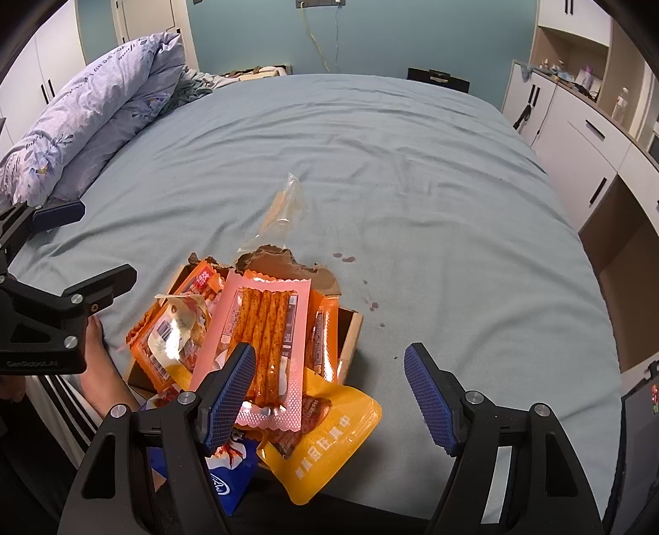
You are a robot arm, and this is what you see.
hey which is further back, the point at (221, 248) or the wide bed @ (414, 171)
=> The wide bed @ (414, 171).
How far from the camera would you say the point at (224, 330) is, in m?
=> 0.128 meters.
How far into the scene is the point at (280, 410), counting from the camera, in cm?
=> 10.4 centimeters.
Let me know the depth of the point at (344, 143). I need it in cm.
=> 34.0 centimeters.
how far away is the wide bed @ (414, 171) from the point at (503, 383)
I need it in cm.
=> 25.1 centimeters.
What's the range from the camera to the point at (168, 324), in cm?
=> 13.0 centimeters.
